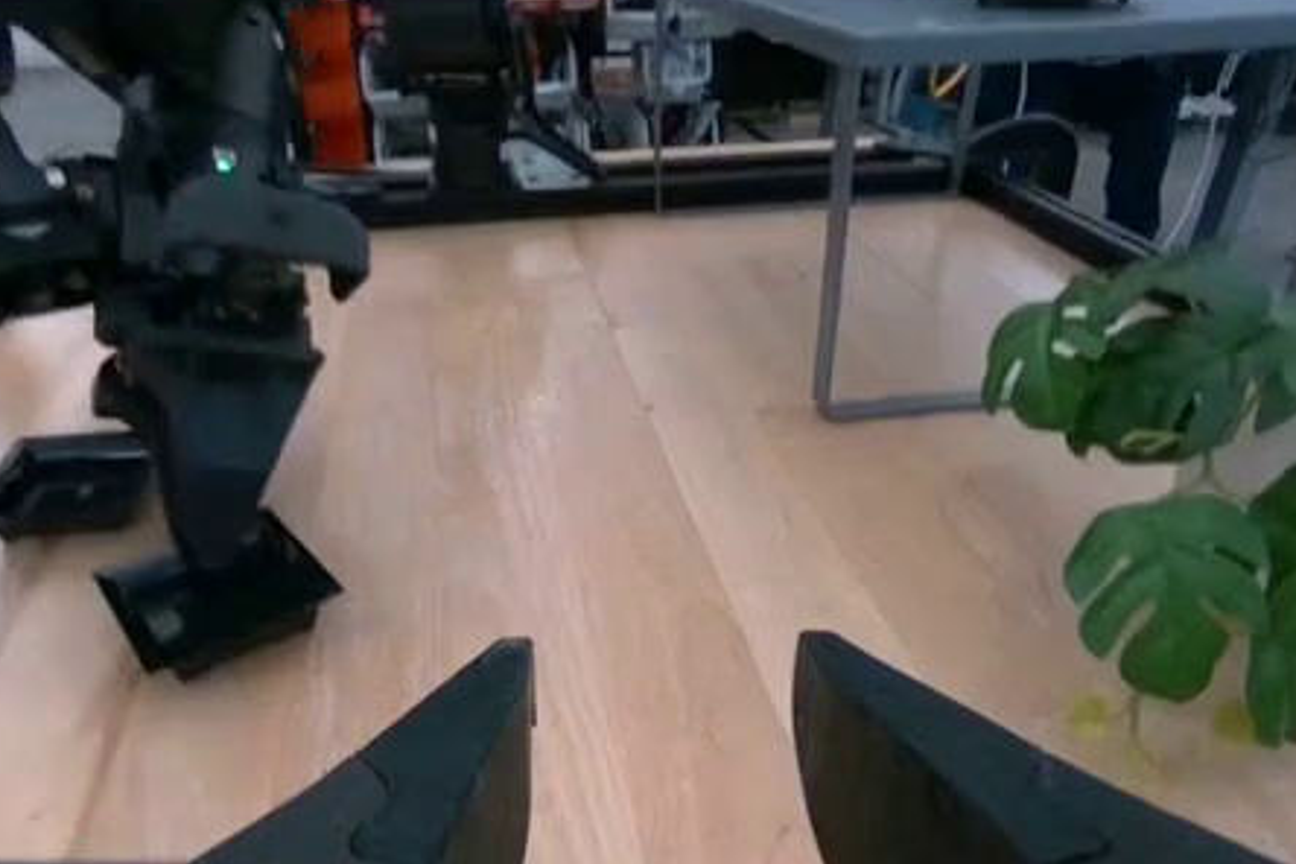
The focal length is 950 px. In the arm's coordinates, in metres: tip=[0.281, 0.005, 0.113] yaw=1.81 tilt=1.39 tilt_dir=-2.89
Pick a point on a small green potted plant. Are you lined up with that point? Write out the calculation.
Small green potted plant: at (1186, 372)
Where the gripper would land if it went straight down: below the picture
Gap right in the picture ≈ 0.164 m
Gap up in the picture ≈ 0.161 m
Picture right, in the arm's axes = (cos(yaw), sin(yaw)) = (cos(1.81), sin(1.81)) = (-0.237, 0.972)
Picture up, in the arm's axes = (-sin(yaw), cos(yaw)) = (-0.972, -0.237)
Move = gap right · picture right + gap up · picture up = 0.164 · (-0.237, 0.972) + 0.161 · (-0.972, -0.237) = (-0.195, 0.121) m
Goal = tip + move = (0.281, 0.005) + (-0.195, 0.121) = (0.086, 0.126) m
Length of the move = √((-0.195)² + 0.121²) = 0.229 m
Lined up (within 0.02 m)? 0.229 ≥ 0.02, so no
